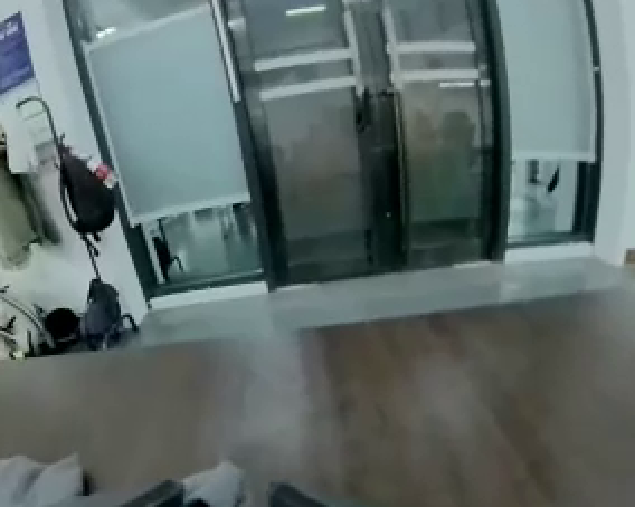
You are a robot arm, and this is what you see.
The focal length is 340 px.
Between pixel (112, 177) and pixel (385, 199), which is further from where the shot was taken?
pixel (385, 199)
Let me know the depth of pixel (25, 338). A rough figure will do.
1.4 meters
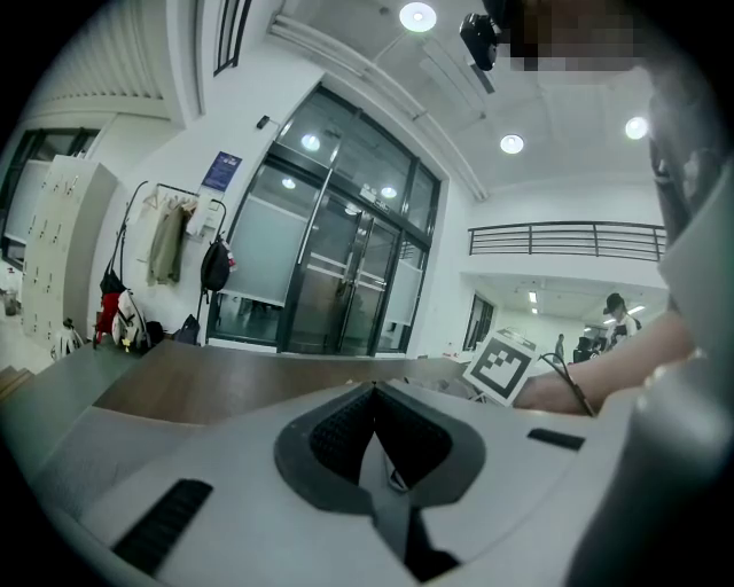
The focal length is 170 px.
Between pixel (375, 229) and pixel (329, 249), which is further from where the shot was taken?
pixel (375, 229)
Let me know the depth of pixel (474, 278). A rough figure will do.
4.5 meters
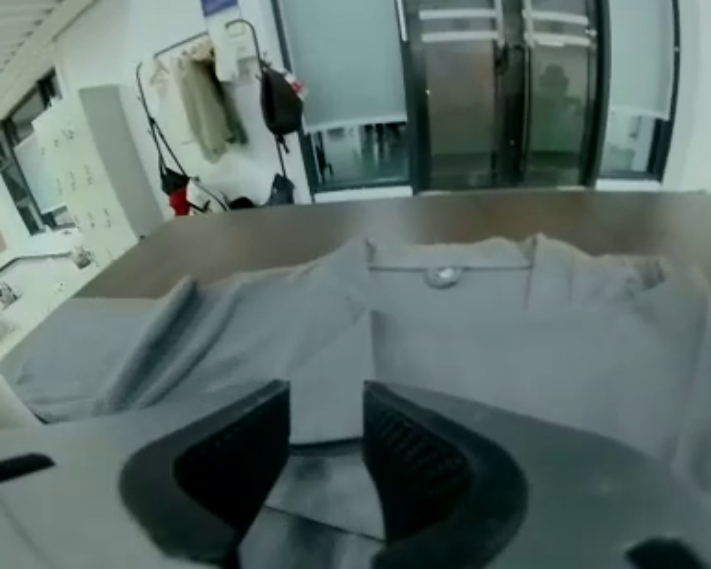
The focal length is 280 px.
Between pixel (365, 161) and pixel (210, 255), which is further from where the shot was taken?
pixel (365, 161)
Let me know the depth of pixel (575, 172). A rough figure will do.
2.0 meters
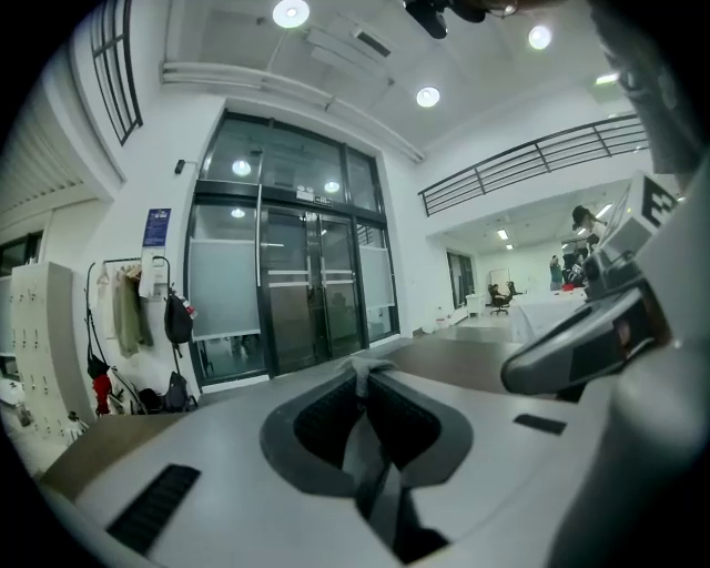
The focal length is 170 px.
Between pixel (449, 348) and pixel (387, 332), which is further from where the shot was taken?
pixel (387, 332)
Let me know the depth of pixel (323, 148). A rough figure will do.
2.9 meters
